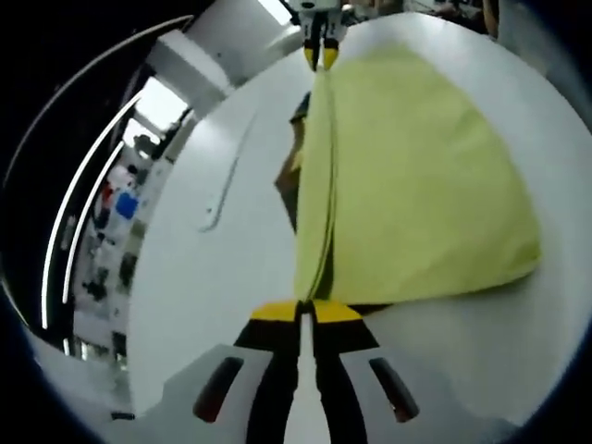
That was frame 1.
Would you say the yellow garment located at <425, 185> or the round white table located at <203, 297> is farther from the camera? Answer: The round white table.
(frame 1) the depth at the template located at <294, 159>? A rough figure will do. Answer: About 22cm.
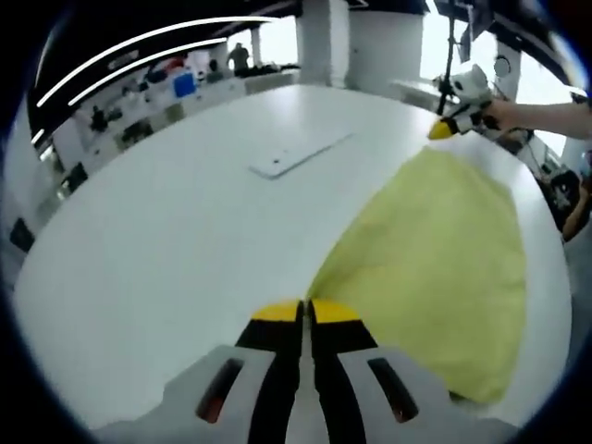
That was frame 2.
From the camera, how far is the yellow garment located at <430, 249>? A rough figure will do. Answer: About 15cm.
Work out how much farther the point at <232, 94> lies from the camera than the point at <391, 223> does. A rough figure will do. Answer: About 160cm.
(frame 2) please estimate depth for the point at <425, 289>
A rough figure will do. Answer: About 13cm.
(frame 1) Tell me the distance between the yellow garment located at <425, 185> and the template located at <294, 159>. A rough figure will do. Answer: About 14cm.
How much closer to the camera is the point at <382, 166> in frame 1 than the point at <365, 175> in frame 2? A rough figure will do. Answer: 11cm.
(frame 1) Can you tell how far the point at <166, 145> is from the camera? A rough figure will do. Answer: About 203cm.
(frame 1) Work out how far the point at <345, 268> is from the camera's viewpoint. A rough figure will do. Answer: About 13cm.
